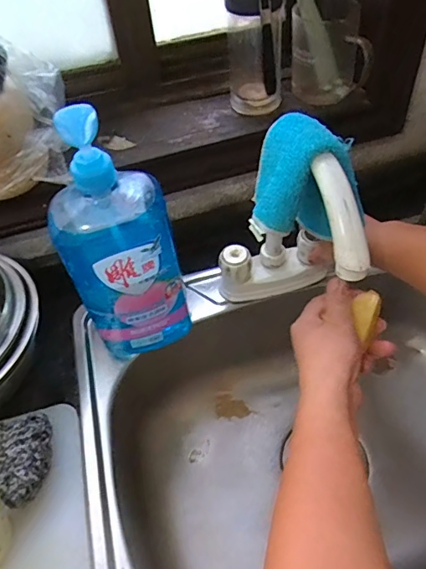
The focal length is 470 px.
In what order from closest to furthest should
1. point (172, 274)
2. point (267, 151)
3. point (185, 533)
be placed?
point (267, 151), point (172, 274), point (185, 533)

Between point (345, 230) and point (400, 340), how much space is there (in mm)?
409

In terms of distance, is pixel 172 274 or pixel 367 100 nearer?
pixel 172 274

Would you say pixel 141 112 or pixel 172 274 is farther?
pixel 141 112

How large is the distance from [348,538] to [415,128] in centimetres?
56.6

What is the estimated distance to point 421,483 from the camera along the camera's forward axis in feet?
1.99

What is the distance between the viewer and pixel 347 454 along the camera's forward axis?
1.003ft

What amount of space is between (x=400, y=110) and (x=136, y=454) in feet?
1.88

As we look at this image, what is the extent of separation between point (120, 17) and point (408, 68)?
37.0 centimetres

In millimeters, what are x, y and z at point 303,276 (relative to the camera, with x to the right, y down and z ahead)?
(115, -11, 601)

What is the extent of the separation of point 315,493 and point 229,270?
31.0cm

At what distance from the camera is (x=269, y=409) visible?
682 mm

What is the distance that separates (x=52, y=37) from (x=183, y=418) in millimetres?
534

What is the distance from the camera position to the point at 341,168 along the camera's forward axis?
36.9cm

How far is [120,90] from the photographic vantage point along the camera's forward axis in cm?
60.4

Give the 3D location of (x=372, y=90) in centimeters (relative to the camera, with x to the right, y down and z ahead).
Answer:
(21.3, -25.9, 60.9)

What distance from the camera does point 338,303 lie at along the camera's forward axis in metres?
0.40

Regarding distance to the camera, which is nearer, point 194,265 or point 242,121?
point 242,121

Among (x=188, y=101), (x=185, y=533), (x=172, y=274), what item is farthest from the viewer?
(x=188, y=101)

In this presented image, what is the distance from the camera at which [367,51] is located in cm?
54.6

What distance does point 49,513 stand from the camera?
45.6 cm

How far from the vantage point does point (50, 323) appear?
686 mm

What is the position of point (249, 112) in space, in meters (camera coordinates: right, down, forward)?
(0.049, -0.229, 0.613)
